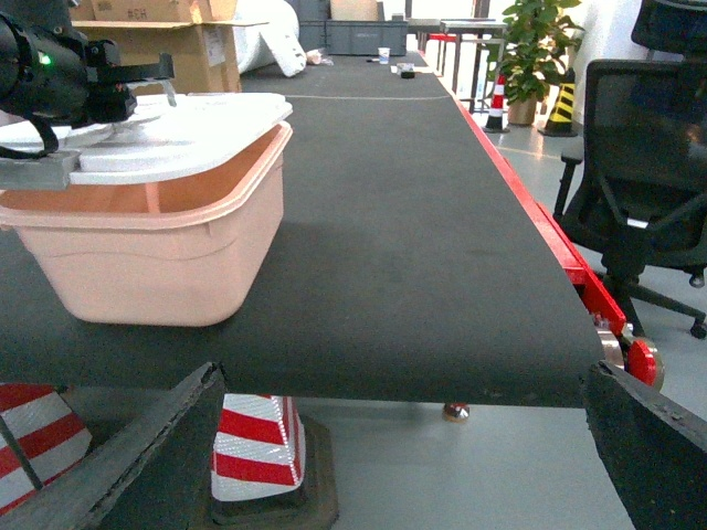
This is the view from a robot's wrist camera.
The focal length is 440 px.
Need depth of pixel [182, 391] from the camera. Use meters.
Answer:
Approximately 0.089 m.
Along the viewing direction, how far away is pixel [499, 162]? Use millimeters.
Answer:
Approximately 964 mm.
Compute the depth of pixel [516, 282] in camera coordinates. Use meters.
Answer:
The camera is 0.552 m from pixel [516, 282].
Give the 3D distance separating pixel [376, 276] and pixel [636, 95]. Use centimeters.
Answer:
About 113.8 cm apart.
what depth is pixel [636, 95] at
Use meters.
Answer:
Its depth is about 1.240 m.
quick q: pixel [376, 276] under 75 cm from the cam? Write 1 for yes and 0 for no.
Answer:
1
